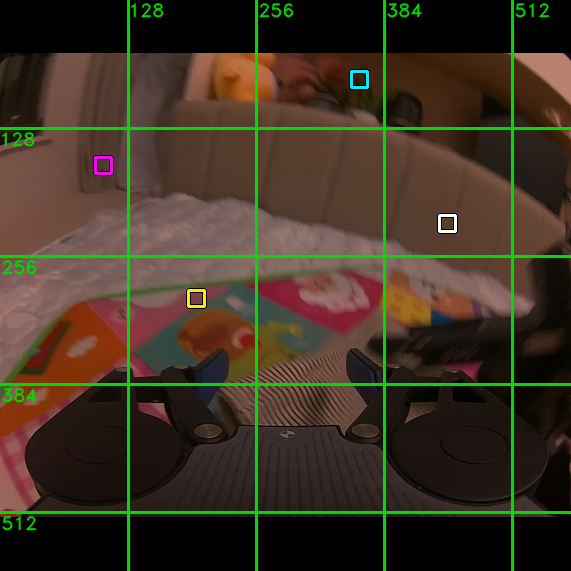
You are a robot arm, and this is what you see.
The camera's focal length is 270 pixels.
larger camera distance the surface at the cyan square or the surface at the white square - the surface at the cyan square
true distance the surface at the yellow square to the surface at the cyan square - 1.008 meters
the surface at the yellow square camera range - 0.336 meters
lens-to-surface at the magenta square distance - 1.119 meters
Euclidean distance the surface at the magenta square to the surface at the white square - 1.643 meters
